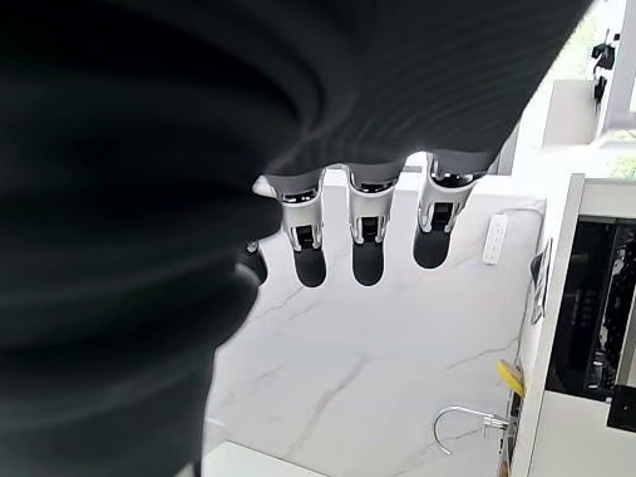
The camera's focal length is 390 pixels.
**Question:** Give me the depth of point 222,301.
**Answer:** 0.068 m

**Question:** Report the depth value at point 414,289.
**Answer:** 1.205 m

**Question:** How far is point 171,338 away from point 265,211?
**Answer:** 0.027 m

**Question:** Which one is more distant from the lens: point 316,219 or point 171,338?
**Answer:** Point 316,219

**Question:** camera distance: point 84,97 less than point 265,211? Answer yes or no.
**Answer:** Yes

